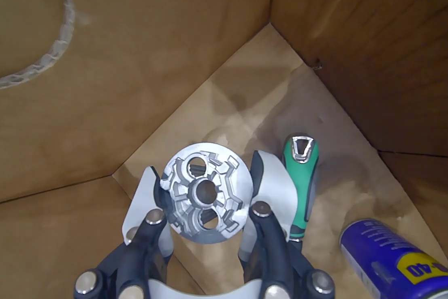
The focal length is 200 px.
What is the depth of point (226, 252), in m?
0.20
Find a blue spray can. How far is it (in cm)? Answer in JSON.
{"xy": [399, 269], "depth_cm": 10.8}
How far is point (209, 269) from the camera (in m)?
0.21
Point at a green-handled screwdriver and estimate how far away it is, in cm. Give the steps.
Location: (303, 187)
Endpoints: (300, 135), (300, 237)
Size in the image = 237 - 135 = 102 px
Physical size: about 8.4 cm
Distance = focal length * physical size / size in the image = 200 * 8.4 / 102 = 16.5 cm
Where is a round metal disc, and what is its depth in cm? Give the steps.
Location: (208, 197)
Endpoints: (198, 143), (217, 242)
Size in the image = sqrt((217 - 198)^2 + (242 - 143)^2) = 101 px
Physical size: about 5.5 cm
Distance = focal length * physical size / size in the image = 200 * 5.5 / 101 = 10.9 cm
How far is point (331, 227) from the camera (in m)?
0.17
